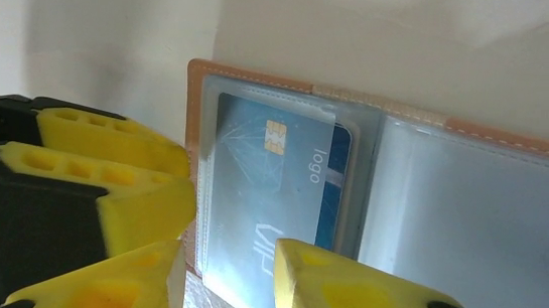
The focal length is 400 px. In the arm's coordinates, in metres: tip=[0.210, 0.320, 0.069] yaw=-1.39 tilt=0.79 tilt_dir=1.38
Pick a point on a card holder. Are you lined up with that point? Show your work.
Card holder: pixel (442, 210)
Where the gripper would land, going straight down: (322, 205)
Offset right in the picture ≈ 0.031 m
Offset up in the picture ≈ 0.004 m
Picture right, in the arm's axes = (cos(yaw), sin(yaw)) = (cos(-1.39), sin(-1.39)) = (0.180, -0.984)
Picture up, in the arm's axes = (-sin(yaw), cos(yaw)) = (0.984, 0.180)
Move = offset right × picture right + offset up × picture up = 0.031 × (0.180, -0.984) + 0.004 × (0.984, 0.180) = (0.010, -0.030) m
Target = tip + move = (0.210, 0.320) + (0.010, -0.030) = (0.220, 0.290) m
Length of the move = √(0.010² + (-0.030)²) = 0.032 m
Lined up (within 0.02 m)? 0.032 ≥ 0.02, so no
